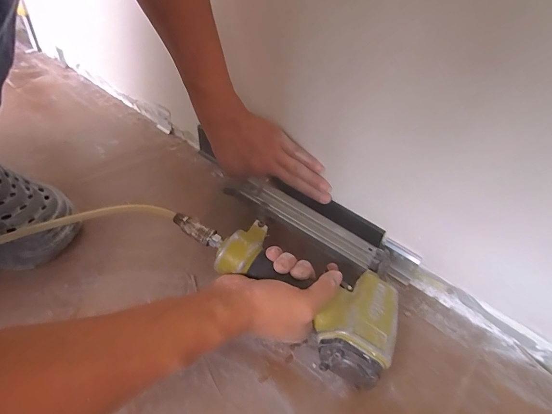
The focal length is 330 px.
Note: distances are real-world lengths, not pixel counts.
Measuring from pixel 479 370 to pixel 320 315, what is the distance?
190mm

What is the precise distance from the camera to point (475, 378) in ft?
1.133

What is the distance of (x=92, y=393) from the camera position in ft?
0.690

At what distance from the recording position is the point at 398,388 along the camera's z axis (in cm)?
33.3

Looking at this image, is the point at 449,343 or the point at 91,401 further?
the point at 449,343

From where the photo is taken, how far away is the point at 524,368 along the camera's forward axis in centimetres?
35.8

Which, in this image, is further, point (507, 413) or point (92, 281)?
point (92, 281)

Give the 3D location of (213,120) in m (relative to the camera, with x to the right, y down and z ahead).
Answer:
(-0.083, -0.114, 0.427)

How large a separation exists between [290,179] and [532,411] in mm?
366

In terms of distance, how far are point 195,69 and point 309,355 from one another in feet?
1.178

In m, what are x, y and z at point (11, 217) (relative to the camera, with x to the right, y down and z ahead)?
(-0.321, 0.013, 0.395)

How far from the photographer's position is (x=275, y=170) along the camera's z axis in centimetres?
45.9

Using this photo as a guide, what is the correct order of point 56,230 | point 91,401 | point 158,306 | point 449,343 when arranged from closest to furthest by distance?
point 91,401 → point 158,306 → point 449,343 → point 56,230

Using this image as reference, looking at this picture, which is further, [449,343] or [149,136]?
[149,136]

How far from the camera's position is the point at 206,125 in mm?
435

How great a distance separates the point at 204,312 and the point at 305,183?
0.244 metres

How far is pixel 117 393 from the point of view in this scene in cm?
22.3

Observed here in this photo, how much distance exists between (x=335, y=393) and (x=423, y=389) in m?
0.093

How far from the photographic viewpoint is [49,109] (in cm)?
76.6

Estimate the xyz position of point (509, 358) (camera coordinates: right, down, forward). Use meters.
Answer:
(0.262, 0.171, 0.366)

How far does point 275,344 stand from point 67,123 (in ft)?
2.212

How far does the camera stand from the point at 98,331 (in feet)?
0.753

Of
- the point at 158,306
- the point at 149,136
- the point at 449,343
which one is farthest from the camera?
the point at 149,136
